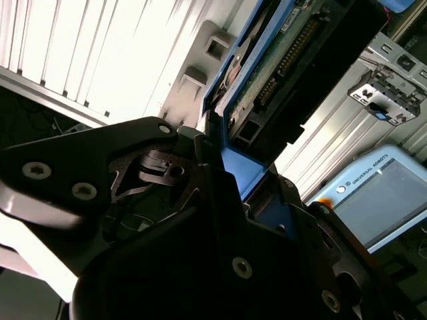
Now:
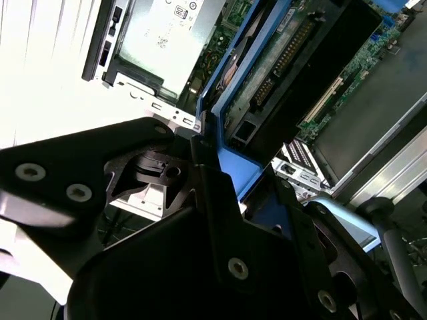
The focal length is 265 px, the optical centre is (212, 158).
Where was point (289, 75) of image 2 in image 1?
moved
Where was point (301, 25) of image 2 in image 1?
moved
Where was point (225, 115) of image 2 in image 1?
moved
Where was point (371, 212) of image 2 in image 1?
out of view
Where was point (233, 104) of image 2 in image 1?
moved
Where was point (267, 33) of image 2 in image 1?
moved
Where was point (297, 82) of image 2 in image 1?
moved
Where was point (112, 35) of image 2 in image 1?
out of view
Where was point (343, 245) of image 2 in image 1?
on the gripper
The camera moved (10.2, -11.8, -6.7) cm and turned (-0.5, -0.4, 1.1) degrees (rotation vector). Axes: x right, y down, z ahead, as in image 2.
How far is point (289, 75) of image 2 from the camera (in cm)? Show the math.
Match in image 1: it moved, so can't triangulate
Estimated depth ≈ 12.1 cm
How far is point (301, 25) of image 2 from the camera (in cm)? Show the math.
Match in image 1: it moved, so can't triangulate
Estimated depth ≈ 11.5 cm
